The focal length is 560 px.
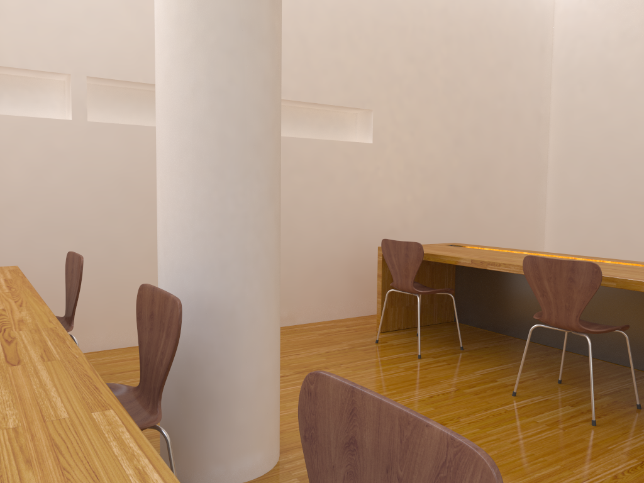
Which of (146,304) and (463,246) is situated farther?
(463,246)

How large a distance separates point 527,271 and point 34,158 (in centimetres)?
271

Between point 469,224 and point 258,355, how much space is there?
3610 millimetres

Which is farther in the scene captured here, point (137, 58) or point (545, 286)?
point (137, 58)

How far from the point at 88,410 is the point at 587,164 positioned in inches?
210

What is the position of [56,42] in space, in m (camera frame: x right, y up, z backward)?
(-1.51, 1.13, -3.16)

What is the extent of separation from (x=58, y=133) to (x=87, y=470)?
9.58 feet

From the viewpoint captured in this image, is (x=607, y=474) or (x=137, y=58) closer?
(x=607, y=474)

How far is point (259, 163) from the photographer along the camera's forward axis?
1.81 meters

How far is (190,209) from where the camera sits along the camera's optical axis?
1.77 m

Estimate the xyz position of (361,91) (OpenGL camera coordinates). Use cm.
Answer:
(30, 116, -432)

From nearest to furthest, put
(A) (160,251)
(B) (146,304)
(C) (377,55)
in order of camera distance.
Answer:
1. (B) (146,304)
2. (A) (160,251)
3. (C) (377,55)

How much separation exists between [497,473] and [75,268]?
228 centimetres

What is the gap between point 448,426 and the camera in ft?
7.68

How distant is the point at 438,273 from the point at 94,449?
3.63 metres

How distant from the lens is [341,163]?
4268mm

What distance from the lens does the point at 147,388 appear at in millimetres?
1536

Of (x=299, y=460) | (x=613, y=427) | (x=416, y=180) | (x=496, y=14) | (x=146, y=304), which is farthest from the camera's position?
(x=496, y=14)

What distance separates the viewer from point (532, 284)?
2620mm

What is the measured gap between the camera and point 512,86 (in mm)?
5258

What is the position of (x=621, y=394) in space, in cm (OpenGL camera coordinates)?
(147, -75, -274)

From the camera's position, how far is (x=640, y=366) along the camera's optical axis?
3.13 m

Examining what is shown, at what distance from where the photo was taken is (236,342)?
5.94 feet
